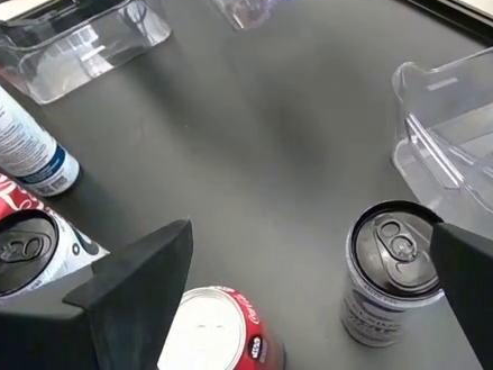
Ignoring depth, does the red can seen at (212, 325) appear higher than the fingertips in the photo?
no

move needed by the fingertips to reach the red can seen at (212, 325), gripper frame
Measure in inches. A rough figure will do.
left by 2; down by 4; forward by 3

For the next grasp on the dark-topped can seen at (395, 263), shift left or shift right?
right

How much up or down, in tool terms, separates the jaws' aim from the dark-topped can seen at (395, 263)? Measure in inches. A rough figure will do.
down by 2

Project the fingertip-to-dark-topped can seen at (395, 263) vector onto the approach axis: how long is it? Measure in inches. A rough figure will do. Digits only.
2

